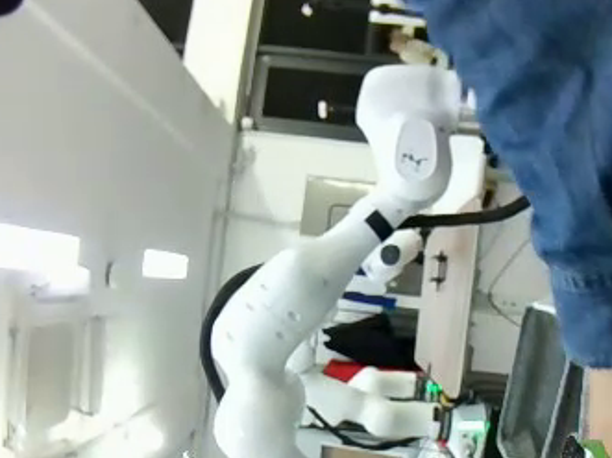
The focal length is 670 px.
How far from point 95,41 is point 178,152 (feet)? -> Close to 4.6 ft.
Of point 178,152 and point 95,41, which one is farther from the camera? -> Point 178,152 is the more distant one.
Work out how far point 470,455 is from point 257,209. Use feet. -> That's roughly 11.9 ft.
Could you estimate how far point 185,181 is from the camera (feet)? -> I'd estimate 14.6 ft.
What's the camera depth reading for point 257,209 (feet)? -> I'd estimate 17.5 ft.
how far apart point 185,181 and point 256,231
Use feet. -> Around 3.4 ft, point to point.
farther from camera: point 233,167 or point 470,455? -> Point 233,167 is more distant.
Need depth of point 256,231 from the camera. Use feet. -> Depth: 17.5 ft.
